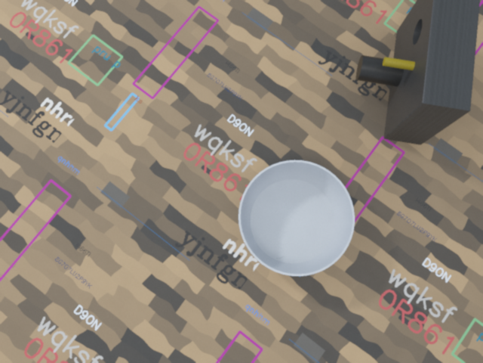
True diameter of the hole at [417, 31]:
1.5 centimeters
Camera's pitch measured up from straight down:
10 deg
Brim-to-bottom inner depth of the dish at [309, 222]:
2.4 centimeters
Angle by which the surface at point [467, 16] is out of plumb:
90 deg
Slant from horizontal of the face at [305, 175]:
65 deg
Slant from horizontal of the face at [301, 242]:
0 deg
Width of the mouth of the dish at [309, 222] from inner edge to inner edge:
6.9 centimeters
